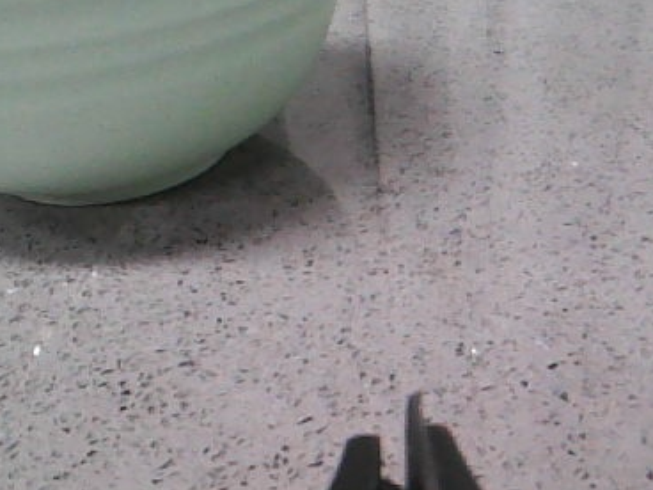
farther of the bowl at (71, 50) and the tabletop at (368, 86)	tabletop
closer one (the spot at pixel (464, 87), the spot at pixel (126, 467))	spot at pixel (126, 467)
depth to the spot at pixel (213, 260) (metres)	0.265
